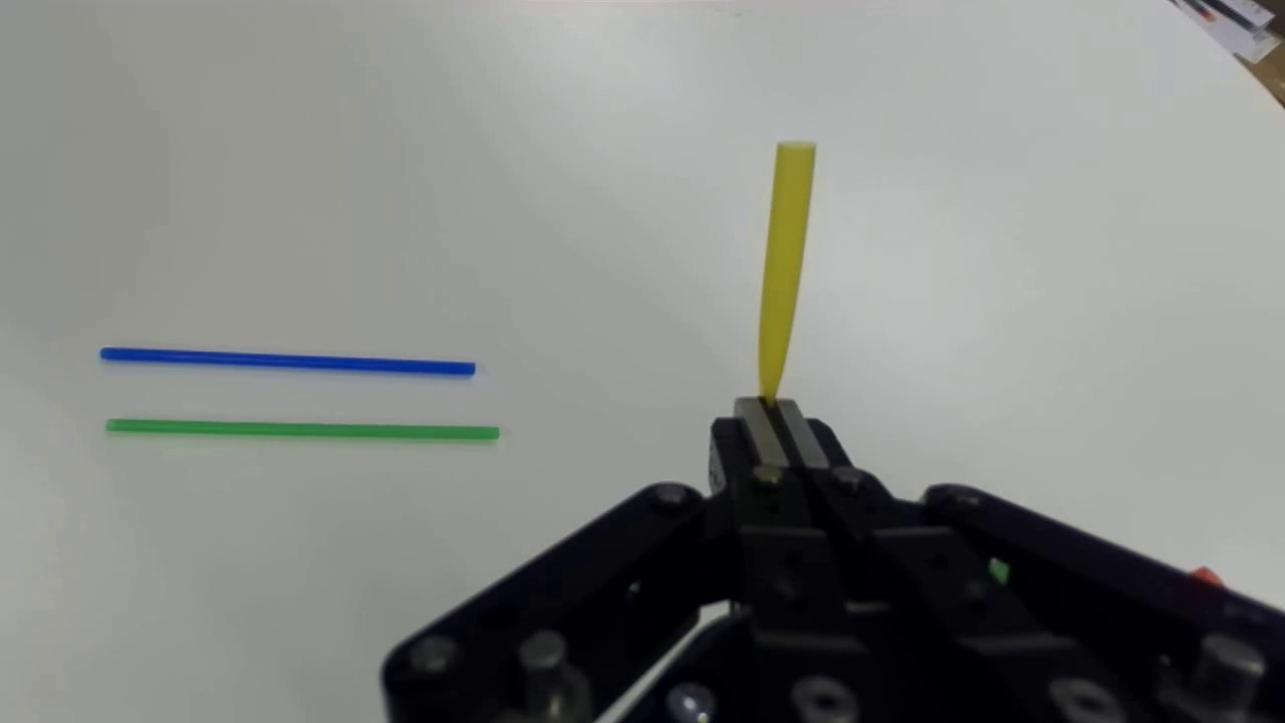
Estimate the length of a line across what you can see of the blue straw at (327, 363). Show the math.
True size: about 25.1 cm
Edges: (99, 354), (475, 370)
Size in pixels = sqrt((475 - 99)^2 + (370 - 354)^2) = 376 px
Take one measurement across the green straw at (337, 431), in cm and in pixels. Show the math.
True size: about 25.0 cm
Edges: (106, 427), (499, 434)
Size in pixels = sqrt((499 - 106)^2 + (434 - 427)^2) = 393 px
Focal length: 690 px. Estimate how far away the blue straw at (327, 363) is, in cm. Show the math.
Distance = focal length * true size / size in pixels = 690 * 25.1 / 376 = 46.1 cm
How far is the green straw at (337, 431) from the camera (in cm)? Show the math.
Distance = focal length * true size / size in pixels = 690 * 25.0 / 393 = 43.9 cm
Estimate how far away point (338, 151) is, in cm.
52.2
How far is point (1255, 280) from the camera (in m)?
0.480
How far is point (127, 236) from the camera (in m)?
0.493
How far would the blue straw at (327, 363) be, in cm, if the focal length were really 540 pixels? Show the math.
Distance = focal length * true size / size in pixels = 540 * 25.1 / 376 = 36.0 cm
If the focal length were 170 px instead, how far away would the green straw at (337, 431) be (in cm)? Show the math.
Distance = focal length * true size / size in pixels = 170 * 25.0 / 393 = 10.8 cm
